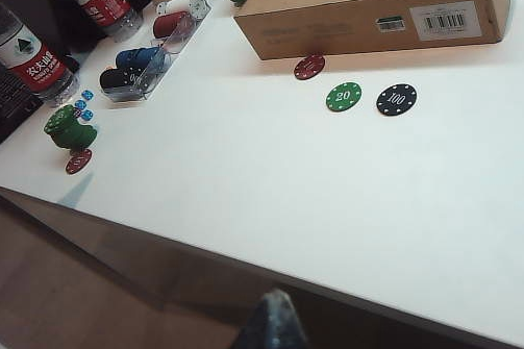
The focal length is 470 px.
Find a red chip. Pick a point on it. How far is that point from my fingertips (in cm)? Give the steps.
Where the fingertips would meet: pixel (275, 300), depth: about 9.6 cm
Red chip: pixel (312, 65), depth: about 53.8 cm
Forward = object depth - fingertip depth = 53.8 - 9.6 = 44.2 cm
Right of the fingertips: about 0.0 cm
Down from the fingertips: about -9.5 cm
Distance = sqrt(forward^2 + right^2 + down^2) = sqrt(44.2^2 + 0.0^2 + (-9.5)^2) = 45.2 cm
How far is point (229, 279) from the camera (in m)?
1.245
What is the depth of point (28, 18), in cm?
78.5
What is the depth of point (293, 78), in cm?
53.9
